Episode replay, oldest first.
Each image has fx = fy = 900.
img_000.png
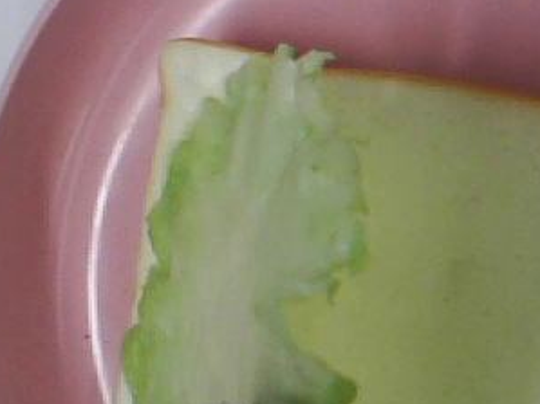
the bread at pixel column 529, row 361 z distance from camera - 16.4 centimetres.
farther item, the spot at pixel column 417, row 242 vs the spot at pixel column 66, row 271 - The spot at pixel column 66, row 271.
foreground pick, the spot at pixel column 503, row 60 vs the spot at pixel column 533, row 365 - The spot at pixel column 533, row 365.
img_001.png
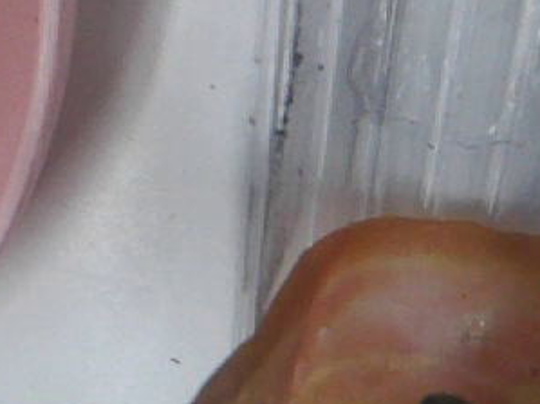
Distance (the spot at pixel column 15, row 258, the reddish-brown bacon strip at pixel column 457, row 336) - 8.8 centimetres.
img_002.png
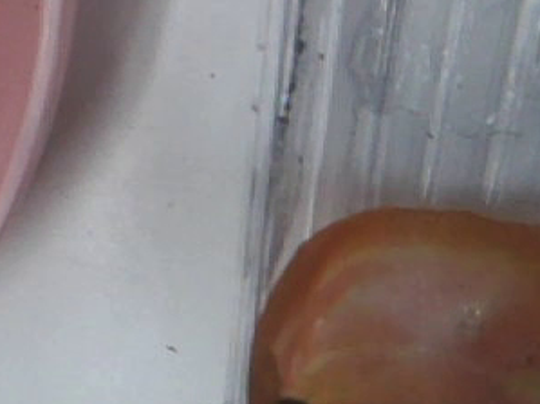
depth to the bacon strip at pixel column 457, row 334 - 16.0 centimetres.
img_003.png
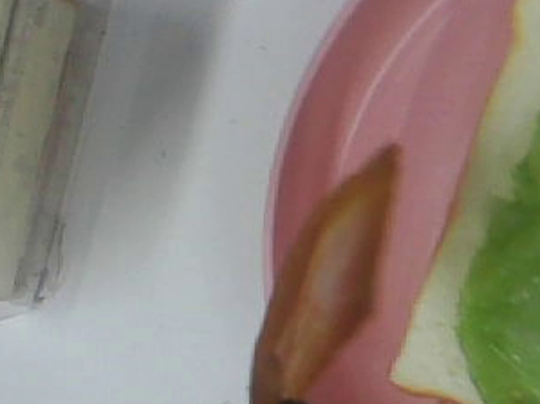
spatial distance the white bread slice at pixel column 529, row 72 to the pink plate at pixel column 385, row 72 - 4.5 centimetres.
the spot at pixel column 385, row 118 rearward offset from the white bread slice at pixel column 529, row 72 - 3.5 centimetres.
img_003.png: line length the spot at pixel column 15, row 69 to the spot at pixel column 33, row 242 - 6.5 centimetres.
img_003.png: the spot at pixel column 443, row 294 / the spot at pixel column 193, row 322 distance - 9.2 centimetres.
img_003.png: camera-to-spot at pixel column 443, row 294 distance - 22.7 centimetres.
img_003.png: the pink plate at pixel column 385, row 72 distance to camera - 25.5 centimetres.
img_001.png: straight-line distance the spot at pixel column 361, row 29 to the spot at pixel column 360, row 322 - 5.1 centimetres.
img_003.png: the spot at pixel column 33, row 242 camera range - 30.2 centimetres.
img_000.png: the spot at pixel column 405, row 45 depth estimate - 20.2 centimetres.
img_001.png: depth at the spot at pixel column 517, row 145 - 16.0 centimetres.
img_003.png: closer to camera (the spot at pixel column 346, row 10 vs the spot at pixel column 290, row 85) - The spot at pixel column 346, row 10.
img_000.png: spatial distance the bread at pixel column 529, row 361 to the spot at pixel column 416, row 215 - 3.4 centimetres.
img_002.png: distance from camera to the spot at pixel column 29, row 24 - 15.4 centimetres.
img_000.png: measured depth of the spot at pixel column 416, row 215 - 17.5 centimetres.
